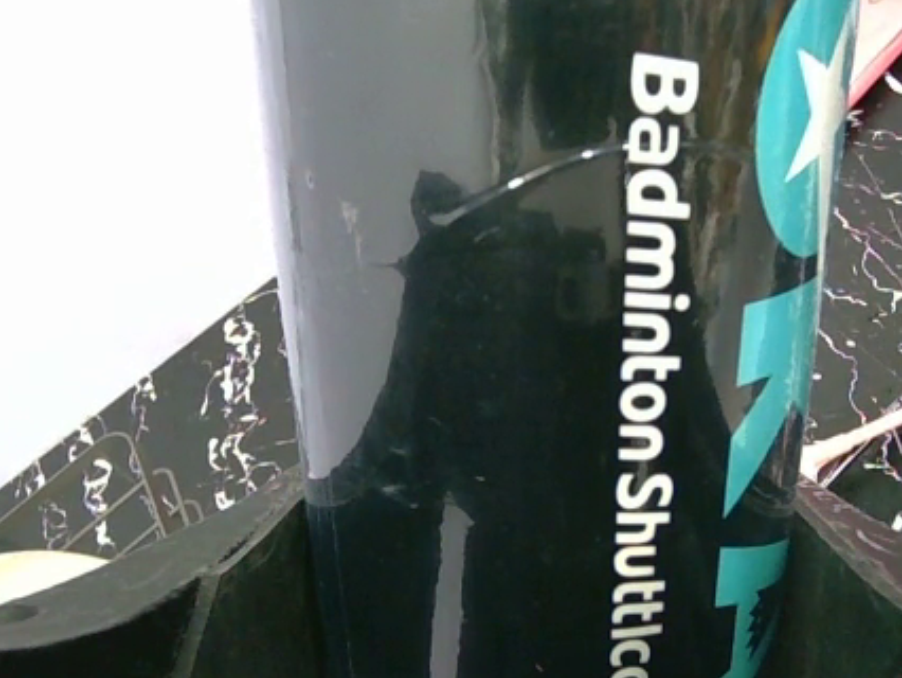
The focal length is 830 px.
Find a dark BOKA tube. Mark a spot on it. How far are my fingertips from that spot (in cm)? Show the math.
Where the fingertips would meet: pixel (547, 467), depth ≈ 14.9 cm
Dark BOKA tube: pixel (557, 64), depth ≈ 6.8 cm
Ahead = object depth − fingertip depth = 6.8 − 14.9 = -8.1 cm
Right of the fingertips ≈ 0.2 cm
Down from the fingertips ≈ -4.3 cm
Distance = √(ahead² + right² + down²) = √((-8.1)² + 0.2² + (-4.3)²) = 9.2 cm
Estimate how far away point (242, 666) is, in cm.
9.5
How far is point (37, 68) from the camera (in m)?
0.531
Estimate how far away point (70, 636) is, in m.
0.065
